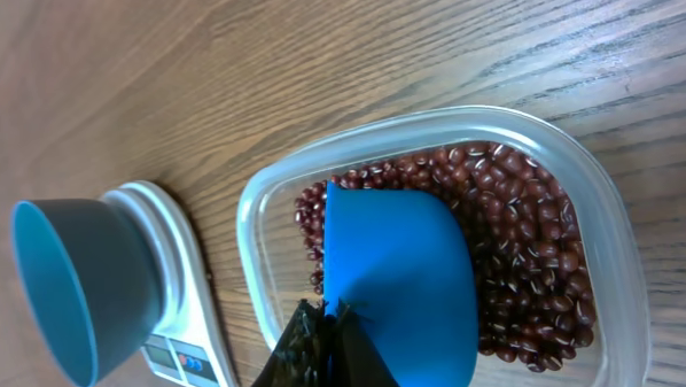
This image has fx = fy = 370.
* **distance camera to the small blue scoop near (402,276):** 11.4 cm
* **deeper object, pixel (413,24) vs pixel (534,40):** pixel (413,24)
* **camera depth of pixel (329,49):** 22.3 cm
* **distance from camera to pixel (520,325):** 14.7 cm
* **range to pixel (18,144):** 60.5 cm
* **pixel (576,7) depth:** 15.1 cm
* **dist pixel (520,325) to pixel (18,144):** 77.7 cm
